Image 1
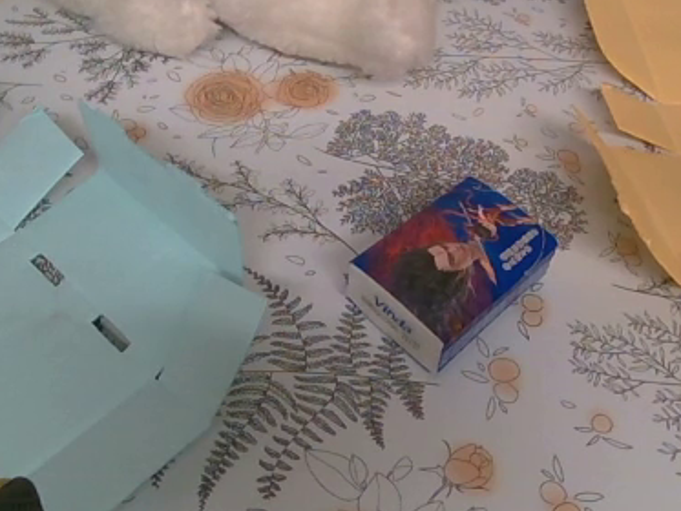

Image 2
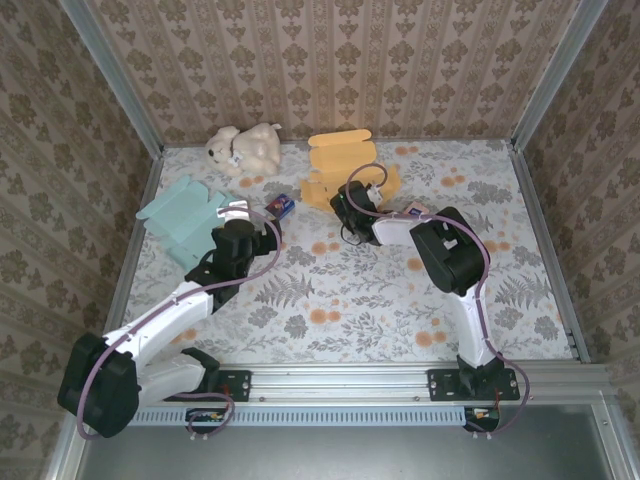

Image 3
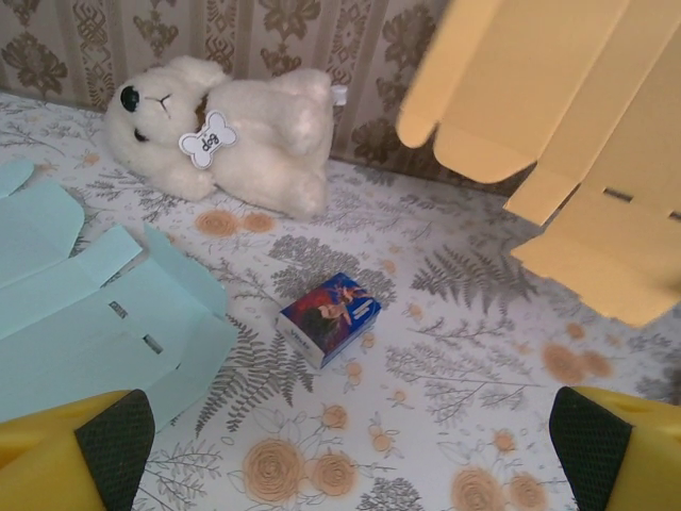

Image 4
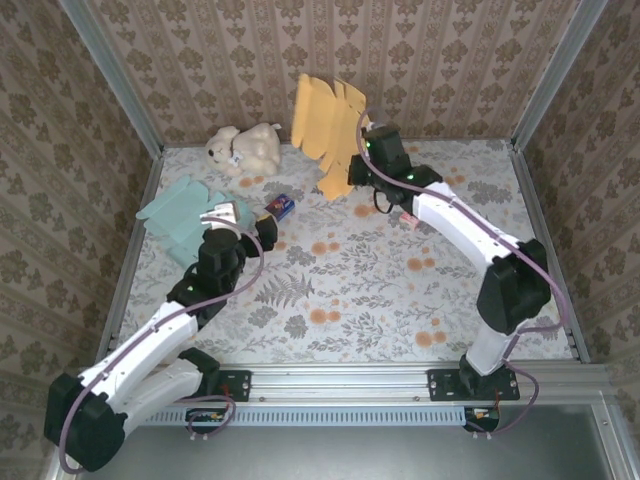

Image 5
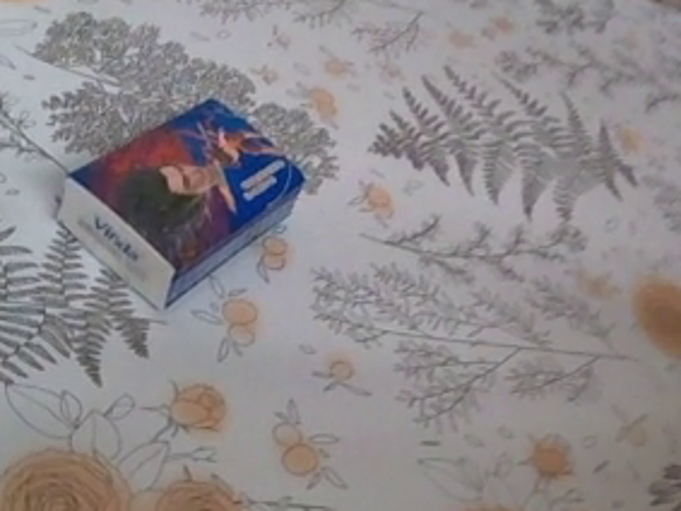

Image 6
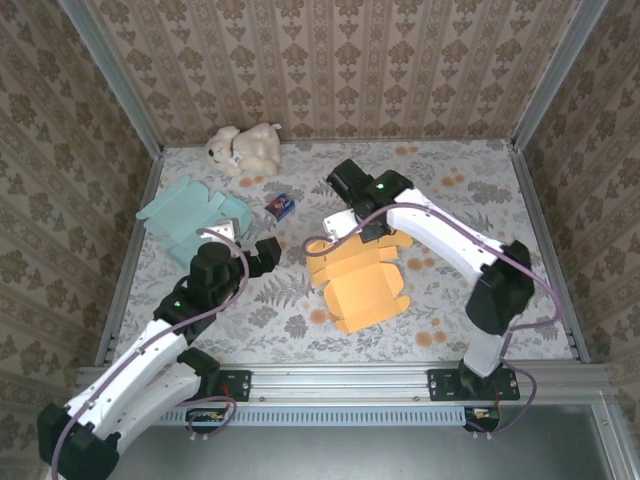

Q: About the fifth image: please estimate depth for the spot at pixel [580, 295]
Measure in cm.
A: approximately 42.4 cm
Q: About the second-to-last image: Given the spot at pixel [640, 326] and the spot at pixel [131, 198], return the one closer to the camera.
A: the spot at pixel [131, 198]
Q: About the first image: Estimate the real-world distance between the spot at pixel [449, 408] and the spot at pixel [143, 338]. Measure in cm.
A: approximately 12.1 cm
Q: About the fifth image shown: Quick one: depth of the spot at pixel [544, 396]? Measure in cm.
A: approximately 37.8 cm
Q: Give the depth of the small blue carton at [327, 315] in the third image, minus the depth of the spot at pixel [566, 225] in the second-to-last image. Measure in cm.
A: -11.6 cm
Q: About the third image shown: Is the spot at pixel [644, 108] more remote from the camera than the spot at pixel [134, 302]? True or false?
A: false
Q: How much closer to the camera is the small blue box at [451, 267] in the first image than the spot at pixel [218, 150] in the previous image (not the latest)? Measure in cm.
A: 7.3 cm
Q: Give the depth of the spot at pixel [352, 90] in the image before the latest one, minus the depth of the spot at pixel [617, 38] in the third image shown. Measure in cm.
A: 16.0 cm
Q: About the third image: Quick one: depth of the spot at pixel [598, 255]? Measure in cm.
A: approximately 27.9 cm
